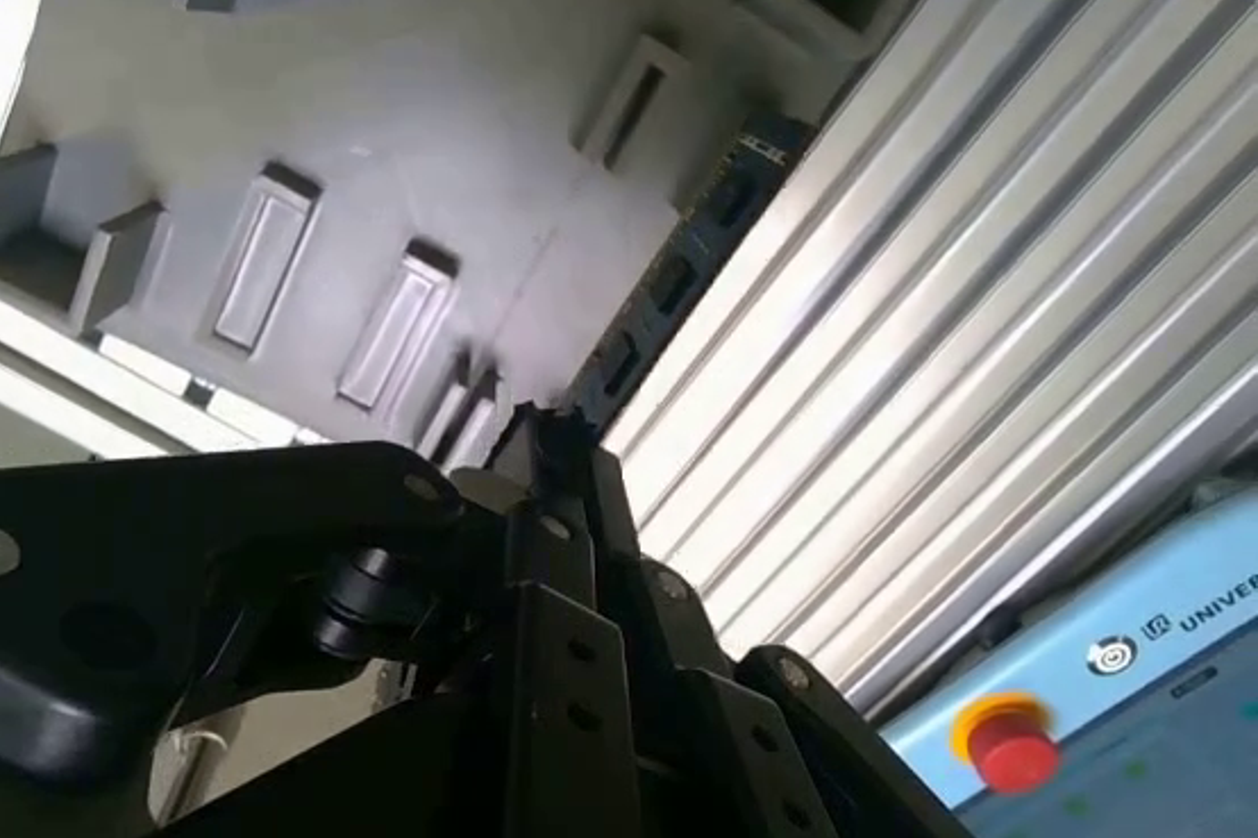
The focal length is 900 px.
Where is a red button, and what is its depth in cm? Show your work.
Pixel: (1013, 755)
Opposite edges: (995, 715), (1031, 788)
Size in pixels = √((1031 − 995)² + (788 − 715)²) = 81 px
Actual size ≈ 2.9 cm
Distance = focal length × actual size / size in pixels = 900 × 2.9 / 81 = 32.2 cm
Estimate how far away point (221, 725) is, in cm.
49.4
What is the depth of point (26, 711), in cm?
6.4
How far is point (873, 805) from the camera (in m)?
0.10
